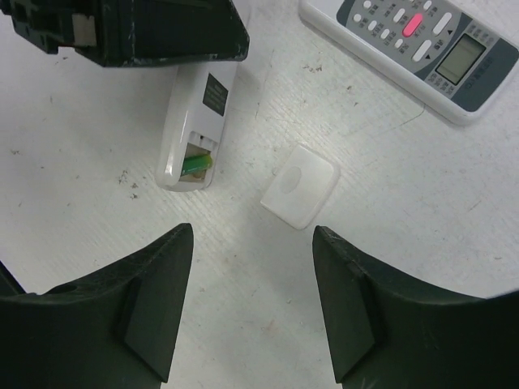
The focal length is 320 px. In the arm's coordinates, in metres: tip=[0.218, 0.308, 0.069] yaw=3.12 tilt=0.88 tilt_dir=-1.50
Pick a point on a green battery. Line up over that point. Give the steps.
Green battery: at (197, 164)
Where the gripper would land: (264, 221)
Error right in the picture: about -0.036 m
Error up in the picture: about 0.036 m
Picture right, in the arm's axes = (cos(yaw), sin(yaw)) = (cos(3.12), sin(3.12)) = (-1.000, 0.022)
Picture up, in the arm's axes = (-sin(yaw), cos(yaw)) = (-0.022, -1.000)
Move = error right * picture right + error up * picture up = -0.036 * (-1.000, 0.022) + 0.036 * (-0.022, -1.000) = (0.035, -0.037) m
Goal = tip + move = (0.218, 0.308) + (0.035, -0.037) = (0.253, 0.271) m
Length of the move = sqrt(0.035^2 + (-0.037)^2) = 0.051 m
Lined up before the move (within 0.02 m)? 0.051 >= 0.02, so no
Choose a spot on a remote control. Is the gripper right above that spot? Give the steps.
Remote control: at (451, 61)
Where the gripper would land: (264, 221)
Error right in the picture: about 0.111 m
Error up in the picture: about 0.096 m
Picture right, in the arm's axes = (cos(yaw), sin(yaw)) = (cos(3.12), sin(3.12)) = (-1.000, 0.022)
Picture up, in the arm's axes = (-sin(yaw), cos(yaw)) = (-0.022, -1.000)
Move = error right * picture right + error up * picture up = 0.111 * (-1.000, 0.022) + 0.096 * (-0.022, -1.000) = (-0.113, -0.094) m
Goal = tip + move = (0.218, 0.308) + (-0.113, -0.094) = (0.105, 0.214) m
Length of the move = sqrt((-0.113)^2 + (-0.094)^2) = 0.147 m
Lined up (within 0.02 m)? 0.147 >= 0.02, so no
